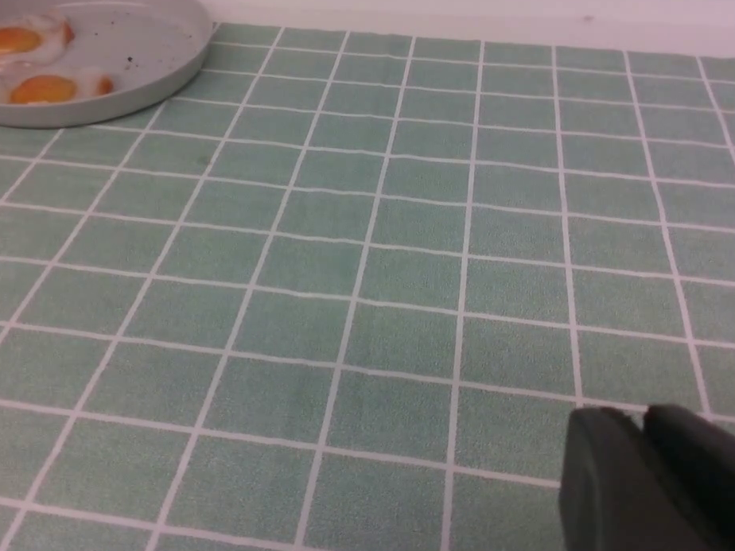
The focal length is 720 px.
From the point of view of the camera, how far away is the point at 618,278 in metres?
0.341

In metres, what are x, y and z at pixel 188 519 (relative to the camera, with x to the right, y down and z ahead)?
(-0.061, 0.084, 0.244)

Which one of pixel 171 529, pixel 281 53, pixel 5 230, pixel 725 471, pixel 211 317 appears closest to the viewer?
pixel 725 471

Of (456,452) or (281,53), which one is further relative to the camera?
(281,53)

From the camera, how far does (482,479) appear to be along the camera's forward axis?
0.850 feet

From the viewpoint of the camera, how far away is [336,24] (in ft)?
1.757

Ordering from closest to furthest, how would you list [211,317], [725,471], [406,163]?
[725,471], [211,317], [406,163]

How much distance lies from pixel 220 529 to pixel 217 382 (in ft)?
0.210

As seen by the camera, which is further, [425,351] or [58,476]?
[425,351]

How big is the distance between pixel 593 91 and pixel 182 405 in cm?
33.7

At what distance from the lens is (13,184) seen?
0.385 metres

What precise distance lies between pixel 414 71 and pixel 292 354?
260 mm

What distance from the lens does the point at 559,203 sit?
0.383 meters

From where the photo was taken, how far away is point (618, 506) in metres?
0.089

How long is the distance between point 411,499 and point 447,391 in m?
0.051

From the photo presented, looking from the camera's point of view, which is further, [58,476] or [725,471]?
[58,476]

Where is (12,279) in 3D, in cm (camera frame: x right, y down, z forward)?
(-16.4, 0.2, 33.0)

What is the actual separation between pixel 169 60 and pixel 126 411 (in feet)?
0.951

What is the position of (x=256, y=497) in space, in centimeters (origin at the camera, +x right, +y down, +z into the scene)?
(-3.9, 7.8, 25.1)

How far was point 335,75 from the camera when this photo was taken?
48.4cm

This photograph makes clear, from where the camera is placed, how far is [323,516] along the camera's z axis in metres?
0.246

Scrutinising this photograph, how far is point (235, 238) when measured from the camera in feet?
1.167

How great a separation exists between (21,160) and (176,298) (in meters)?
0.153
